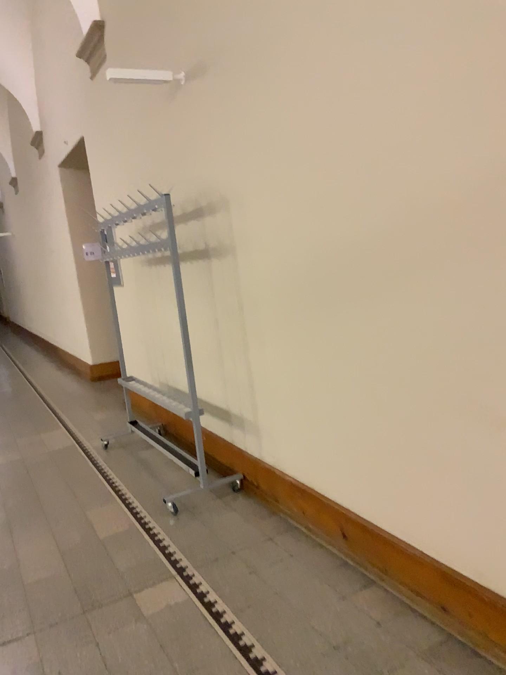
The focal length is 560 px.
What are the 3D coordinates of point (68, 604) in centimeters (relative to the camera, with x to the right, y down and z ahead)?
(-78, 116, 238)

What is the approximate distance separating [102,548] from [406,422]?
5.56 feet

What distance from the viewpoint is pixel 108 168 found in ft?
15.8

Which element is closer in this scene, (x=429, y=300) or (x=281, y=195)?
(x=429, y=300)

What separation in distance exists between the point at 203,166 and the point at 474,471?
219cm

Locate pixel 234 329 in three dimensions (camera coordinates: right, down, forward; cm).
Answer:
(-10, 0, 321)

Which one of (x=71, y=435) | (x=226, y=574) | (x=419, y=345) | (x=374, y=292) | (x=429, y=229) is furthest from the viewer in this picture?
(x=71, y=435)

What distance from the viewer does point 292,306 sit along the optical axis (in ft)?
8.50

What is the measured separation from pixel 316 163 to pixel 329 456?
1268 mm

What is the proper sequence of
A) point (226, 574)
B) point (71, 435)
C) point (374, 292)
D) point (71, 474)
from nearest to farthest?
point (374, 292)
point (226, 574)
point (71, 474)
point (71, 435)

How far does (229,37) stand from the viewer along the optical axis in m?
2.66

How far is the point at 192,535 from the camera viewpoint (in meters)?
2.83

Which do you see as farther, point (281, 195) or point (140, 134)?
point (140, 134)

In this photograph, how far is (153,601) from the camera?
2.32m

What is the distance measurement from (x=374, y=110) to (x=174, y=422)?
121 inches

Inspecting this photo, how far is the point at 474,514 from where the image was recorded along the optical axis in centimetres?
181

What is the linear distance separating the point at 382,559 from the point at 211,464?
153cm

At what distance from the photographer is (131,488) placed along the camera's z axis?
3.51 meters

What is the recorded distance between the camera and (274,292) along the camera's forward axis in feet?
8.93

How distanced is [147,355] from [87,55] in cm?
252

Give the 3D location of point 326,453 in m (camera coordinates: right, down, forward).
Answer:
(0.34, 0.56, 2.54)

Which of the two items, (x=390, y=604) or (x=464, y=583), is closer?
(x=464, y=583)

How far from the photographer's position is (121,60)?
3.98m
